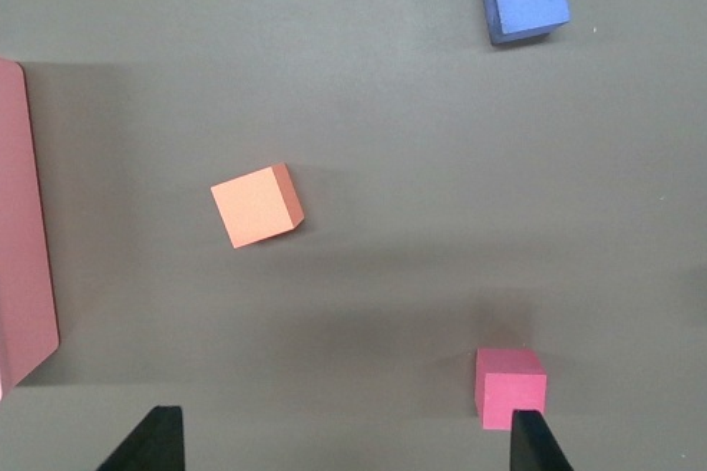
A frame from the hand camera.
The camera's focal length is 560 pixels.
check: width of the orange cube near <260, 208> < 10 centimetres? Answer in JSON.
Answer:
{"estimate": true}
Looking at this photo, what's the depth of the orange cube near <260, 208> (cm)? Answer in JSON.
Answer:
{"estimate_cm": 50.3}
